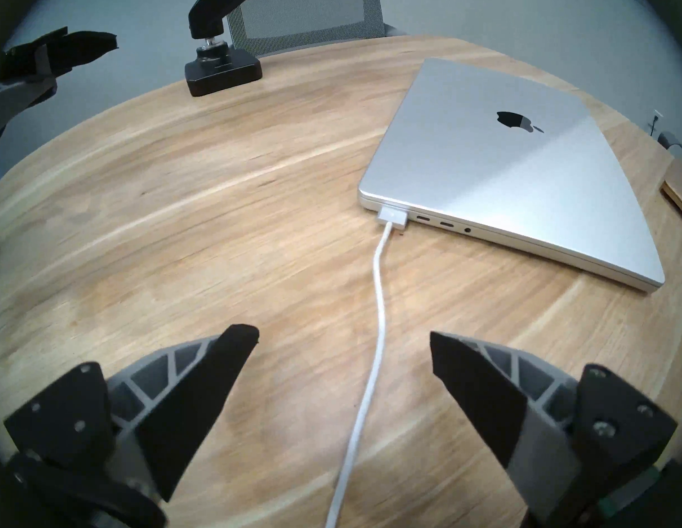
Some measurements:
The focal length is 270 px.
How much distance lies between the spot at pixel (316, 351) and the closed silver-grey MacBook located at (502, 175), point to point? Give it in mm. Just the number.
173
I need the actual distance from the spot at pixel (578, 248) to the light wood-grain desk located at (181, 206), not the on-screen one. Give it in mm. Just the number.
267
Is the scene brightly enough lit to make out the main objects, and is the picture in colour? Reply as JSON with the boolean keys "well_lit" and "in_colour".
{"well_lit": true, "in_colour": true}
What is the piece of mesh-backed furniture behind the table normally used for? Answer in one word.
Sitting
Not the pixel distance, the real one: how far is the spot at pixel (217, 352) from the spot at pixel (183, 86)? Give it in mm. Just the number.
421
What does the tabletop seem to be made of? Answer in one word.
Wood
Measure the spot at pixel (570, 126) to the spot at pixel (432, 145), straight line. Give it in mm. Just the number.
176
